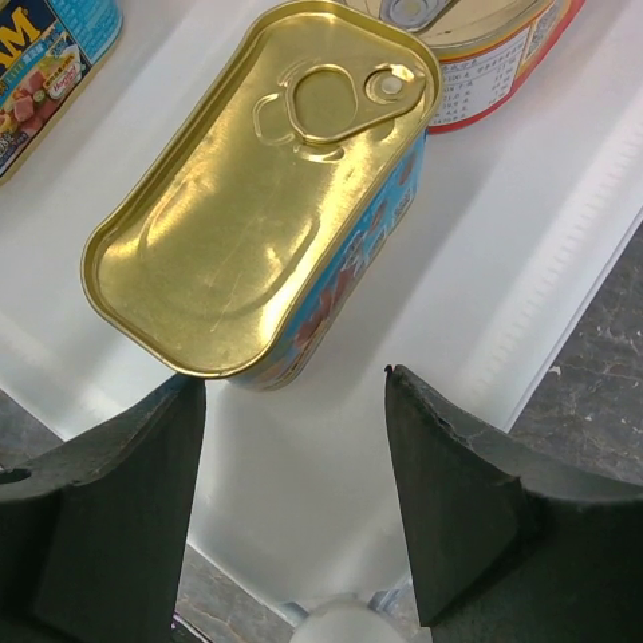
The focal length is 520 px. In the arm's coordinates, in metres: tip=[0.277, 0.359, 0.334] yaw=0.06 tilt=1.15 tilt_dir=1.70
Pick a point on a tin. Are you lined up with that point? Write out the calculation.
Tin: at (236, 251)
Going straight down, the gripper lands at: (293, 382)
Offset right in the image: about -0.007 m
Offset up in the image: about 0.026 m
Image right, in the arm's axes = (cos(yaw), sin(yaw)) = (cos(0.06), sin(0.06)) = (0.998, 0.060)
Image up, in the arm's axes = (-sin(yaw), cos(yaw)) = (-0.060, 0.998)
Move = offset right * image right + offset up * image up = -0.007 * (0.998, 0.060) + 0.026 * (-0.060, 0.998) = (-0.009, 0.026) m
Goal = tip + move = (0.277, 0.359) + (-0.009, 0.026) = (0.268, 0.385) m
Length of the move = sqrt((-0.009)^2 + 0.026^2) = 0.028 m
Lined up (within 0.02 m)? 0.028 >= 0.02, so no
